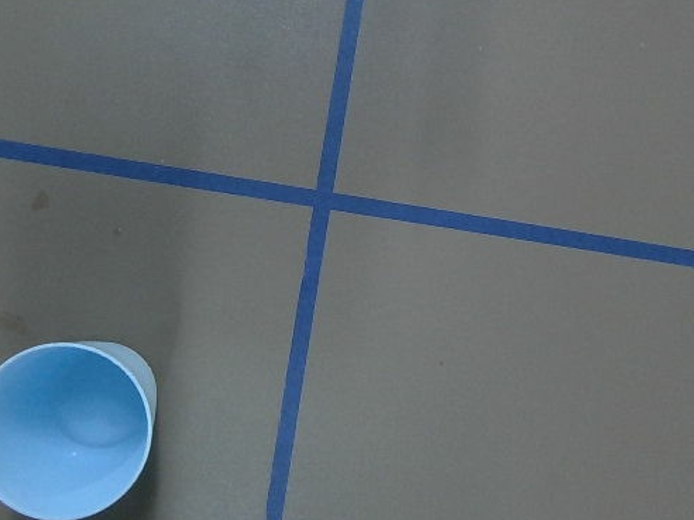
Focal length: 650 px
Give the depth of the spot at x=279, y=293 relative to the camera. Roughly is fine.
37 centimeters

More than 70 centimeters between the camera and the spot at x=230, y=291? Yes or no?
No

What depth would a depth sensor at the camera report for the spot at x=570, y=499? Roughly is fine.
40 centimeters

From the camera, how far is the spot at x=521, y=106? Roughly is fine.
39 centimeters

